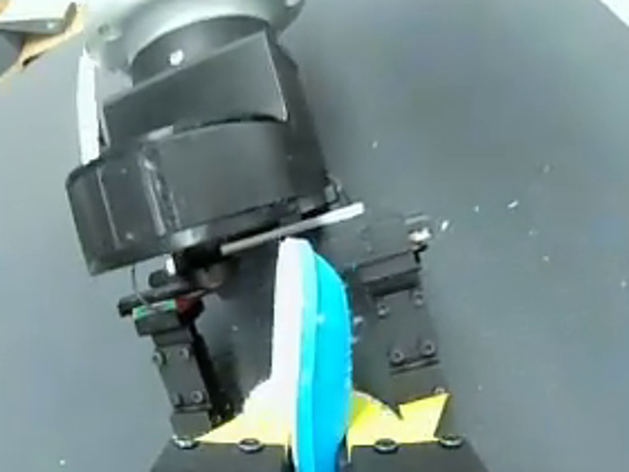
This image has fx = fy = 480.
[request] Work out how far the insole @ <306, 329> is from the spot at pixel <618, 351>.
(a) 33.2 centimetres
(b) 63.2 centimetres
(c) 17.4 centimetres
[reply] c
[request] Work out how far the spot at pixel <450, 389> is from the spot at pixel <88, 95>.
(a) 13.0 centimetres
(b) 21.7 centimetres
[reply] b
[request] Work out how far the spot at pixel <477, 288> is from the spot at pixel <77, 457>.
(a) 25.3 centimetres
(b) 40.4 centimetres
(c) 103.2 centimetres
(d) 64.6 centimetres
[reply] a
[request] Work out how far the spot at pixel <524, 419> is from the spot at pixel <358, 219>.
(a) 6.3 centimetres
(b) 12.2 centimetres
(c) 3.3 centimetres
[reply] b
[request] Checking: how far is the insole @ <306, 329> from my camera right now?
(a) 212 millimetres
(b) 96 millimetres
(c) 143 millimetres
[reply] b
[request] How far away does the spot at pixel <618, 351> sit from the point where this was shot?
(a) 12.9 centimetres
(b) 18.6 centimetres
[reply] b
